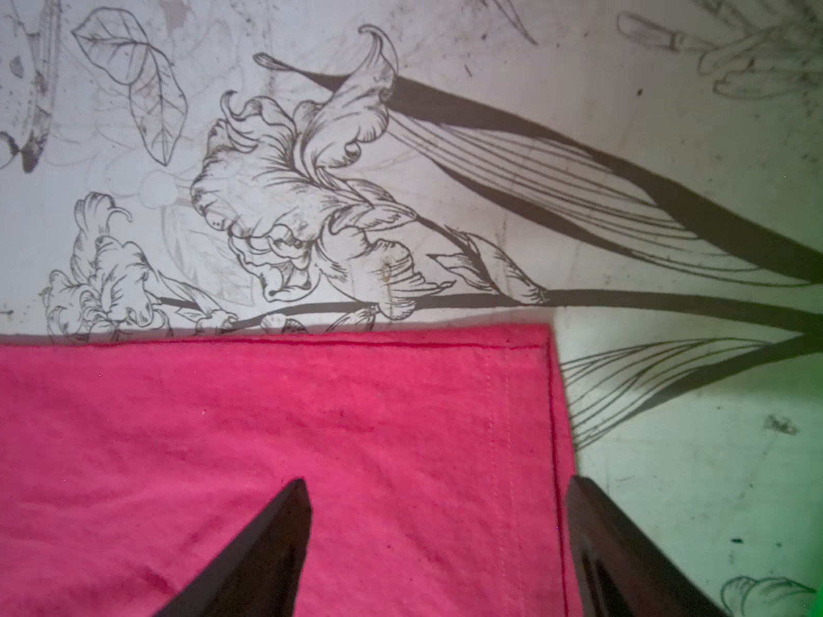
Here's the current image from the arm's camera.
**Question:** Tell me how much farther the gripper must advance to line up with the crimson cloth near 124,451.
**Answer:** Around 0.064 m

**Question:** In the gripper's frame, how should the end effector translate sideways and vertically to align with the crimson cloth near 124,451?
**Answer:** Left: 0.164 m, then down: 0.055 m

